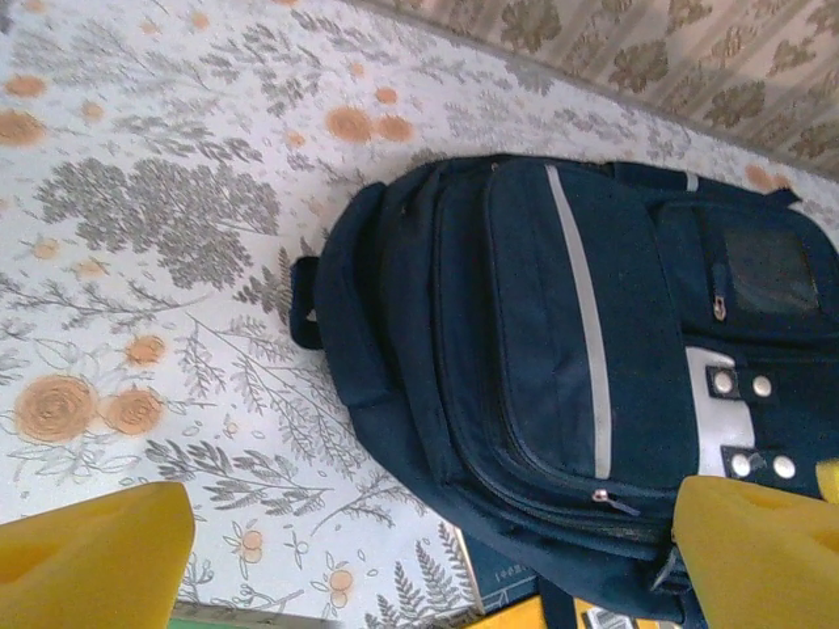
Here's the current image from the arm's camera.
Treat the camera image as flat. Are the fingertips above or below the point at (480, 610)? Above
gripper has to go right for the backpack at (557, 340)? Yep
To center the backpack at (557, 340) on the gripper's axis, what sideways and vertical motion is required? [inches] right 3.1; down 3.0
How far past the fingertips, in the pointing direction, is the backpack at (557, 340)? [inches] 8.0
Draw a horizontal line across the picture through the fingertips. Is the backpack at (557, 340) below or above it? Above
